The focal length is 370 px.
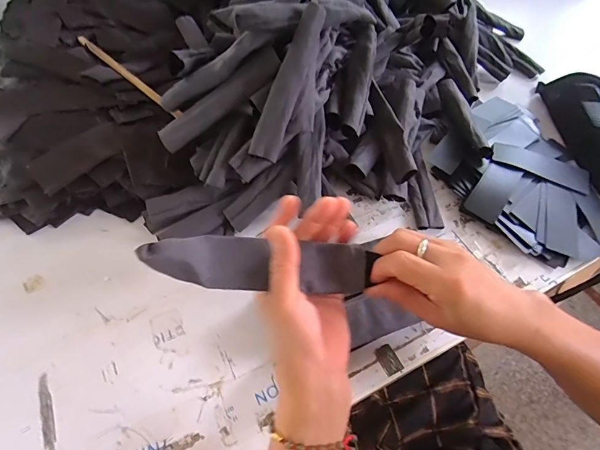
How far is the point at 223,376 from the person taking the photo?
41.0 centimetres

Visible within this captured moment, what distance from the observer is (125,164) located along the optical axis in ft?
1.72

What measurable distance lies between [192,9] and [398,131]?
1.668 feet

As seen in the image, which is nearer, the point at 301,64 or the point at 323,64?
the point at 301,64

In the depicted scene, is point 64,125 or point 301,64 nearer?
point 301,64

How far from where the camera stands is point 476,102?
65.8 centimetres

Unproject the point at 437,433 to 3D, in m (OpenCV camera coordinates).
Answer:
(0.188, 0.283, 0.499)

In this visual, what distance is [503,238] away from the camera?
50.8 centimetres

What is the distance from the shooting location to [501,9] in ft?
3.33

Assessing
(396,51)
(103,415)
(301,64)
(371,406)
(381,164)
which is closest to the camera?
(103,415)

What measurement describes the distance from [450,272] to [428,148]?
411mm

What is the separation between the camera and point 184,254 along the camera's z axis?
27.1 centimetres

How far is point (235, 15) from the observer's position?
16.07 inches

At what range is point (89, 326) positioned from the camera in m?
0.44

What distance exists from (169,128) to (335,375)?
375 mm

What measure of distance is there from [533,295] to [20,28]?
2.636 ft

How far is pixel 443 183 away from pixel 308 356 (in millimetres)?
404

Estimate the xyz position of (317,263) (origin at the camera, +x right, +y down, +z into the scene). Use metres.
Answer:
(0.016, 0.032, 0.310)

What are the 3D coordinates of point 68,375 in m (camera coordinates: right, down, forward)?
(-0.252, 0.164, 0.411)

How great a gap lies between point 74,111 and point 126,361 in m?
0.36

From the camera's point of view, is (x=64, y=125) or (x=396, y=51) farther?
(x=396, y=51)

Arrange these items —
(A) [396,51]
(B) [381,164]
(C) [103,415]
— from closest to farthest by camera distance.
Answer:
1. (C) [103,415]
2. (B) [381,164]
3. (A) [396,51]

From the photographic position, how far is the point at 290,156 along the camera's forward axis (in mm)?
499
